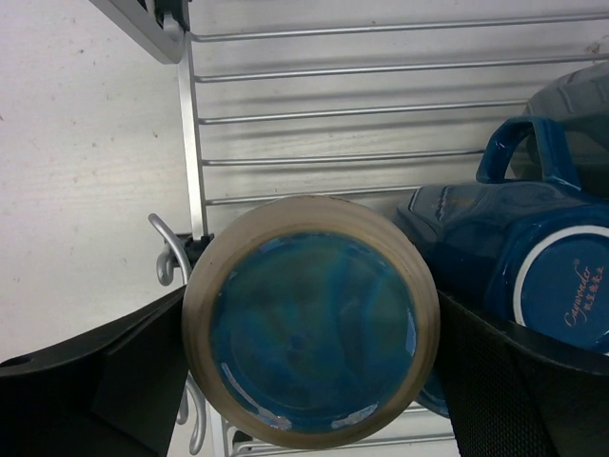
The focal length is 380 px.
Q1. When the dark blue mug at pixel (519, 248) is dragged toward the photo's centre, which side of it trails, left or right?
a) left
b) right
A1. b) right

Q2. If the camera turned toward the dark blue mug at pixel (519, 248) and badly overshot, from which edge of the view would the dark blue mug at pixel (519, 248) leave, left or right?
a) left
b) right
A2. a) left

